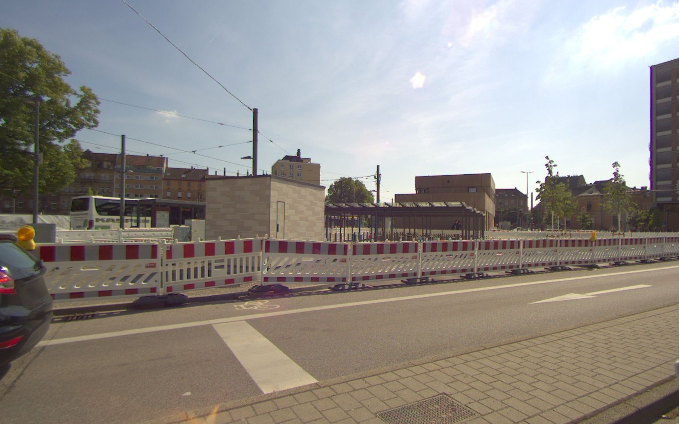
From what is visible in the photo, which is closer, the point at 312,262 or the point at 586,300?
the point at 586,300

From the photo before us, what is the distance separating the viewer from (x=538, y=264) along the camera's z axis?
13.2 meters

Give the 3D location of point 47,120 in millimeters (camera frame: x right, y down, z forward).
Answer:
(-31201, -9340, 39068)

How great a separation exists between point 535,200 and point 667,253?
7.59 m

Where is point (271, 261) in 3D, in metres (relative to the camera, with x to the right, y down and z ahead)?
(-2.18, 1.51, 11.63)

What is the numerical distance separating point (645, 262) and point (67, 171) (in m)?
49.7

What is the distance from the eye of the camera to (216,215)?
482 inches

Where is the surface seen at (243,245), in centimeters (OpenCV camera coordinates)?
(-205, 68, 777)

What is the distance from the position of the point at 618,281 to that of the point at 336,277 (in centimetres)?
715

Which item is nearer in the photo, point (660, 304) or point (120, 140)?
point (660, 304)

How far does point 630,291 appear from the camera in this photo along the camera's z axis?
783 cm

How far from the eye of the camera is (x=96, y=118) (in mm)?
44974

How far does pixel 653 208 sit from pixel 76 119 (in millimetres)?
94910

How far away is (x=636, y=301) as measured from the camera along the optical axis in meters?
6.64

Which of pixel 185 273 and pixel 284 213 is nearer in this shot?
pixel 185 273

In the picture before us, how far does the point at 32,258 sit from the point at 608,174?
31954 millimetres

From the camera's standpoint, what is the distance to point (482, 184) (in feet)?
145

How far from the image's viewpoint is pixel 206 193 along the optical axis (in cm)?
1247

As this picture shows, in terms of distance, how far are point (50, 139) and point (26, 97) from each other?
4308 centimetres

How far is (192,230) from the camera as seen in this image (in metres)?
14.2

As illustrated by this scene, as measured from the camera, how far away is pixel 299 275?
8.26 metres

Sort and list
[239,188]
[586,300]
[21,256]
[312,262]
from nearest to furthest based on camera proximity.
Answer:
[21,256]
[586,300]
[239,188]
[312,262]

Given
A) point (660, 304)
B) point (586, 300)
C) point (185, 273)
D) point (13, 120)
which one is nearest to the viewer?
point (660, 304)
